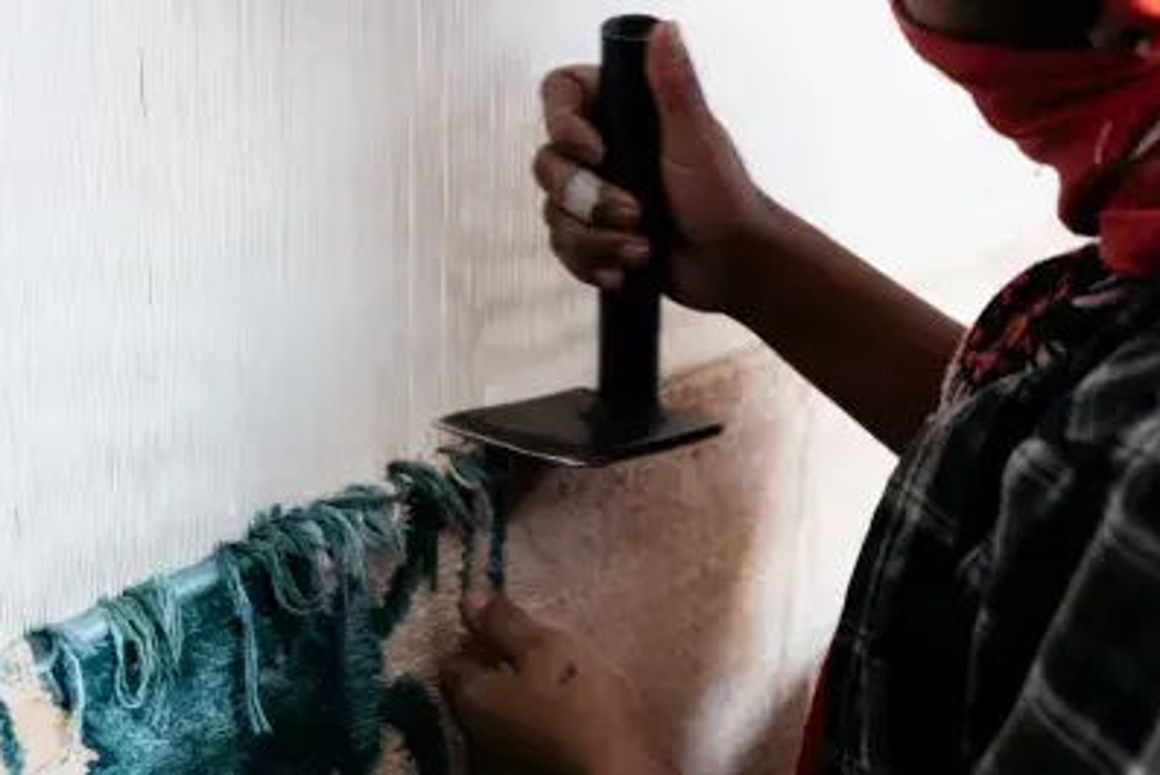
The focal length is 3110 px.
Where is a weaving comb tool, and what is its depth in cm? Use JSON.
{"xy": [626, 308], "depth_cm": 136.7}
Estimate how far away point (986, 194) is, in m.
1.669
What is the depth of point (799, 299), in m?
1.415
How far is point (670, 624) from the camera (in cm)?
158.9
